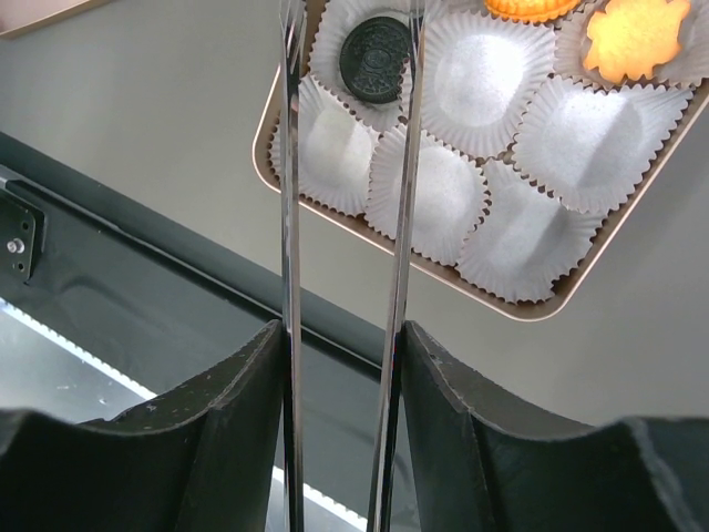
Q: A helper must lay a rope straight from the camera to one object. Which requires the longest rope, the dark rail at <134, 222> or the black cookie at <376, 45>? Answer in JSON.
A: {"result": "the dark rail"}
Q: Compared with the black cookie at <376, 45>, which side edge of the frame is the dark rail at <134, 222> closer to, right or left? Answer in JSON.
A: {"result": "left"}
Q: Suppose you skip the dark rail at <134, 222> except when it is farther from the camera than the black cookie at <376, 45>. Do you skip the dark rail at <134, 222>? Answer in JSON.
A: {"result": "no"}
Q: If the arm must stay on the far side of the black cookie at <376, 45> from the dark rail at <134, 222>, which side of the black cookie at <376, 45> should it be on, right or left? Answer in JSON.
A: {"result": "right"}
